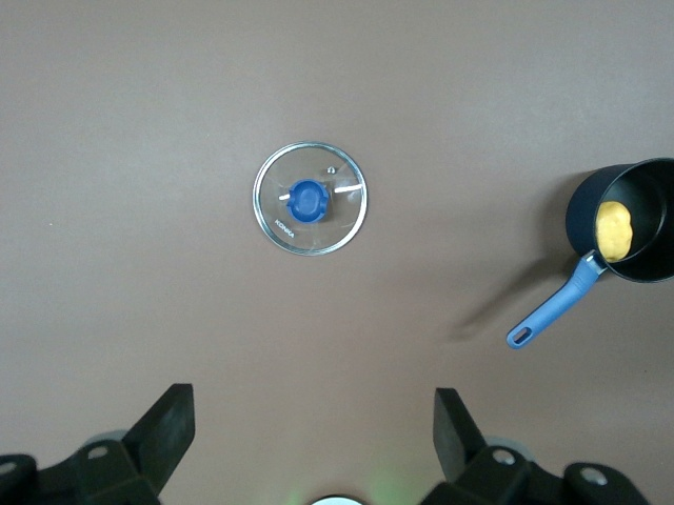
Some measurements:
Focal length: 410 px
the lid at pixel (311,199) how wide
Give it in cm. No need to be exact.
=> around 17 cm
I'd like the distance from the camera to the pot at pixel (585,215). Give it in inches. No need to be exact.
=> around 23 in
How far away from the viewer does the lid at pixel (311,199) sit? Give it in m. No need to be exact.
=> around 0.57 m
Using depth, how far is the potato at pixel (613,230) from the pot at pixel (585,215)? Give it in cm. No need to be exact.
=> around 6 cm
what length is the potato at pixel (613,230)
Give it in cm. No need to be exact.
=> around 9 cm
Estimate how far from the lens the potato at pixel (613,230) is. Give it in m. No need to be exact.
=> around 0.59 m
